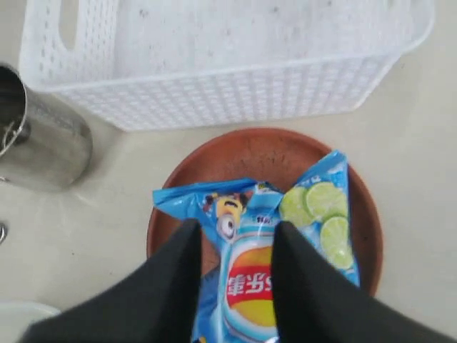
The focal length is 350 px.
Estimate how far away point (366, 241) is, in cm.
22.1
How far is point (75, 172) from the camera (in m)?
0.260
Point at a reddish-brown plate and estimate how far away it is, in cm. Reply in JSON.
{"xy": [273, 155], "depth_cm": 25.0}
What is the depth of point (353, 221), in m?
0.226
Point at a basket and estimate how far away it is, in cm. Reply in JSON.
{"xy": [150, 64], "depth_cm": 29.2}
